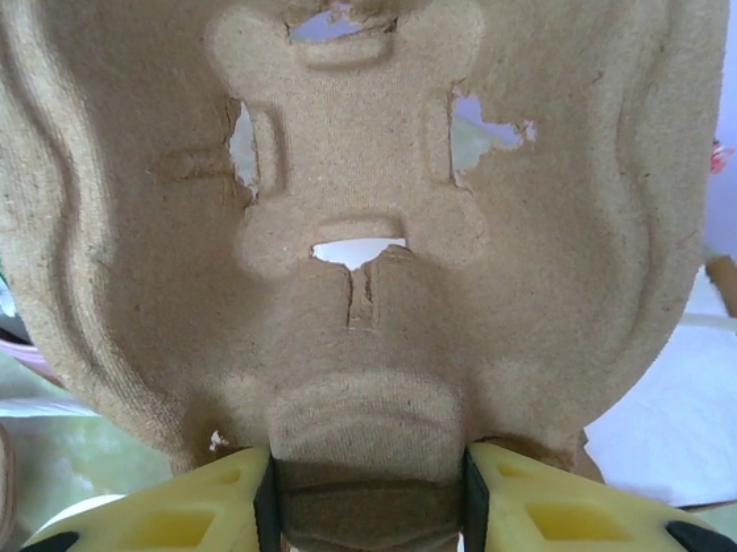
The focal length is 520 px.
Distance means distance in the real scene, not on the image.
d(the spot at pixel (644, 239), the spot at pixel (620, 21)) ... 0.031 m
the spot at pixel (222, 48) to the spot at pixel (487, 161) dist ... 0.057 m
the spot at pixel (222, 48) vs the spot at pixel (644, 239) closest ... the spot at pixel (644, 239)
